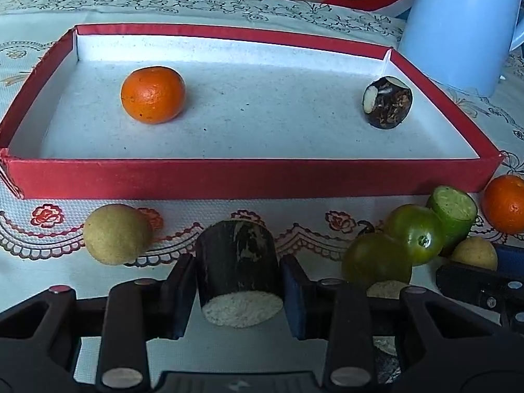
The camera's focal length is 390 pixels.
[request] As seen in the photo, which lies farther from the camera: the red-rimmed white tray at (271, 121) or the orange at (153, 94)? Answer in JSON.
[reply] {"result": "red-rimmed white tray"}
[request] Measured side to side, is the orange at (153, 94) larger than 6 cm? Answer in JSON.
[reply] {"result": false}
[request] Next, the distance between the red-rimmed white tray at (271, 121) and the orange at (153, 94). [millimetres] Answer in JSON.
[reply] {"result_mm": 91}
